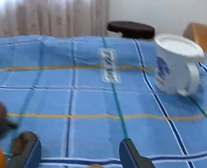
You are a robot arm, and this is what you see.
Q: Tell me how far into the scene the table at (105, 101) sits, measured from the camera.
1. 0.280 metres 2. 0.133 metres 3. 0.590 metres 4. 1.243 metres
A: 1
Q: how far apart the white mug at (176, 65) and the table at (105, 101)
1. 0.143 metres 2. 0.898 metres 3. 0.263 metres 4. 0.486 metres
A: 1
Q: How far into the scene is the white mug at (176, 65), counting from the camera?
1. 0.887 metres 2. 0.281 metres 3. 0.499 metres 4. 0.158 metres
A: 2
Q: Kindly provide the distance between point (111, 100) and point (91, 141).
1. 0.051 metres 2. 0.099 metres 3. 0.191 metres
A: 2
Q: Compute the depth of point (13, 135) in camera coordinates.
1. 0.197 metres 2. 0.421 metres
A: 1
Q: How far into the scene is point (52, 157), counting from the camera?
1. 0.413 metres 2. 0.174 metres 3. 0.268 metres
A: 2
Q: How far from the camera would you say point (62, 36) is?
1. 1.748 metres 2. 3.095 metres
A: 1
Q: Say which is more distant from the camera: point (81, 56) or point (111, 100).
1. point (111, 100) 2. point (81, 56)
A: 2
